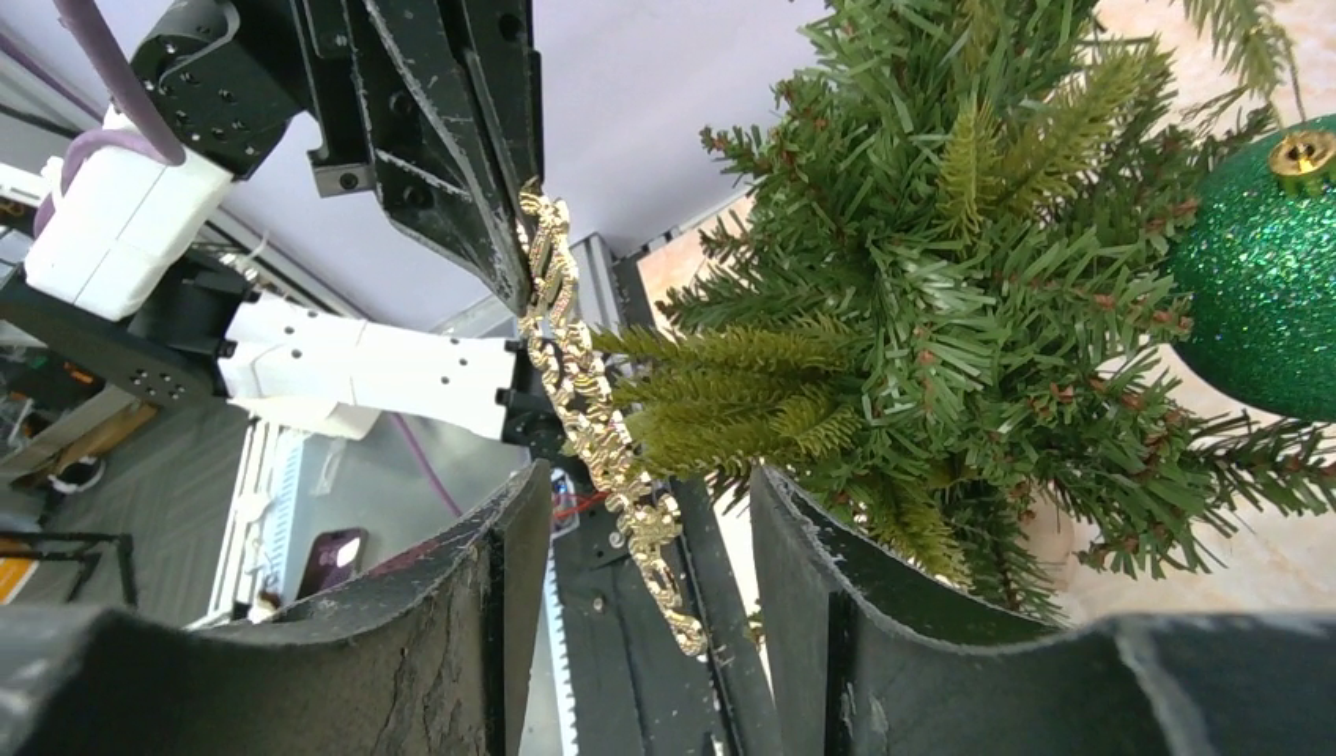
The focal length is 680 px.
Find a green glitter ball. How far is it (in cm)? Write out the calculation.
Pixel: (1254, 252)
Edge pixels: (1251, 145), (1251, 405)
Size in the image = 405 - 145 = 260 px
True size ≈ 6.5 cm
Depth = focal length × true size / size in the image = 680 × 6.5 / 260 = 17.0 cm
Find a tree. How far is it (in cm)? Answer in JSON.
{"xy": [930, 315], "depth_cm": 19.1}
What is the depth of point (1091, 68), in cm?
15.4
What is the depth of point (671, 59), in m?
0.676
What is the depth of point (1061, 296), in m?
0.169
